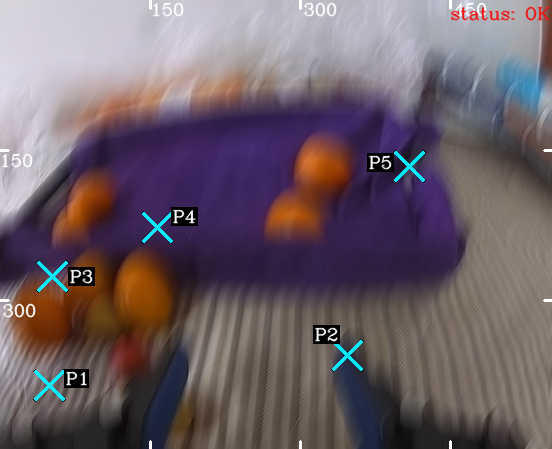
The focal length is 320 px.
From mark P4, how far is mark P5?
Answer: It comes to 19.6 cm.
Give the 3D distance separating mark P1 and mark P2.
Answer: Straight line: 16.7 cm.
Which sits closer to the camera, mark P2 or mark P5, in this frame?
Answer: Looks like mark P2.
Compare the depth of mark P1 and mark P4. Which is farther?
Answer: That's mark P4.
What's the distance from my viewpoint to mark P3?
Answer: Roughly 19.3 cm.
